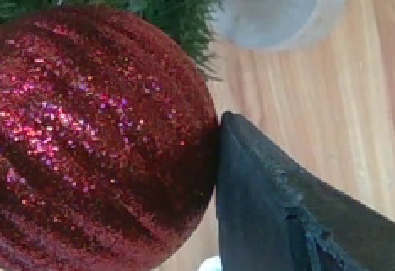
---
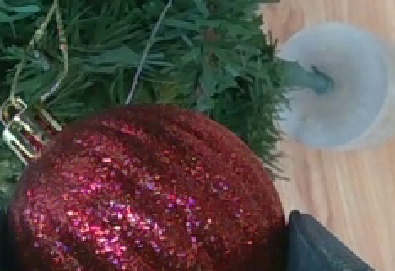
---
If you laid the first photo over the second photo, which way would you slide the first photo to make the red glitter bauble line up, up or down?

down

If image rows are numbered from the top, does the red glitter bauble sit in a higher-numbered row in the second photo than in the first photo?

yes

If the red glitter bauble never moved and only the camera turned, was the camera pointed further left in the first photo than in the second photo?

no

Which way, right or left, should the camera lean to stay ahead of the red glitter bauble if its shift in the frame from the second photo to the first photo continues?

left

